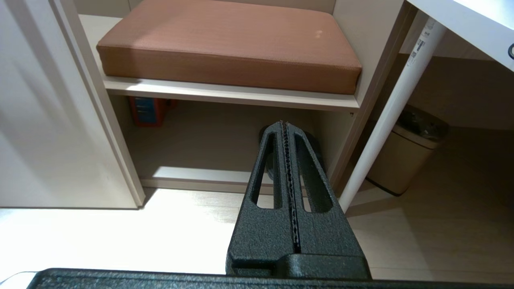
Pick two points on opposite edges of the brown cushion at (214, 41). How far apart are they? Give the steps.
Actual size ~ 65.7 cm
Endpoints: (106, 33), (353, 52)
Size in pixels = sqrt((353 - 106)**2 + (52 - 33)**2) = 248 px
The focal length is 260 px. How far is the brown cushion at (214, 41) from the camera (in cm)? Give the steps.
Depth = focal length * actual size / size in pixels = 260 * 65.7 / 248 = 68.9 cm
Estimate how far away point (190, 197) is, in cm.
93.4
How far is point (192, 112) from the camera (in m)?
1.158
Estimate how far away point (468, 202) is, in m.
1.010
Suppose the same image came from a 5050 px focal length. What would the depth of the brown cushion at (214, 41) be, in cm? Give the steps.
Depth = focal length * actual size / size in pixels = 5050 * 65.7 / 248 = 1337.8 cm
